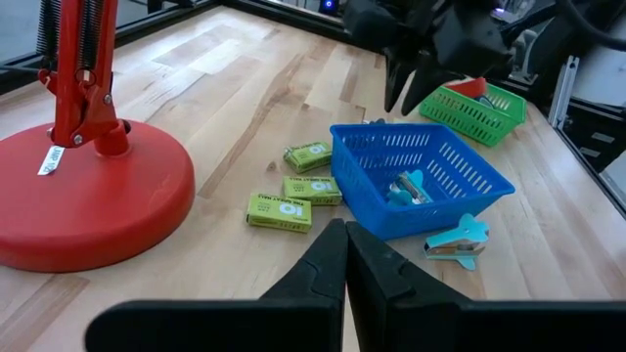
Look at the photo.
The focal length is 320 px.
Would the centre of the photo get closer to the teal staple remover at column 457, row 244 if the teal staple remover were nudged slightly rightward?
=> no
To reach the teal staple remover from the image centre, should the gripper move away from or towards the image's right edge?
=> towards
